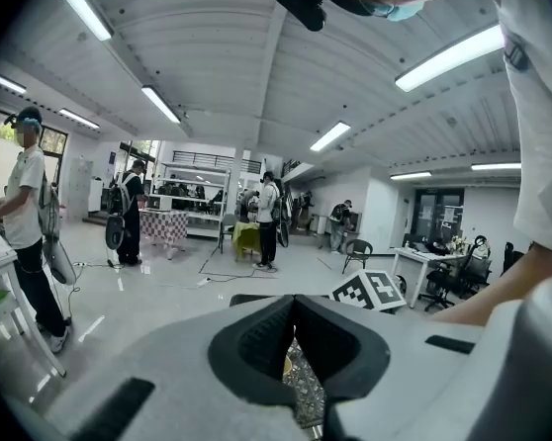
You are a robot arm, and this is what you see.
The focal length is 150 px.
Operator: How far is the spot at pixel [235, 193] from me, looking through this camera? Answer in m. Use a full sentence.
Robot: The spot at pixel [235, 193] lies at roughly 4.18 meters from the camera.
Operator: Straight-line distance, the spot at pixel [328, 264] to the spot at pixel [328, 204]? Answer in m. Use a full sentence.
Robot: A straight line from the spot at pixel [328, 264] to the spot at pixel [328, 204] would be 3.05 meters long.
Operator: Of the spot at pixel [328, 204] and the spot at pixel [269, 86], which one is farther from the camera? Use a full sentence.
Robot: When the spot at pixel [269, 86] and the spot at pixel [328, 204] are compared by camera distance, the farther is the spot at pixel [328, 204].
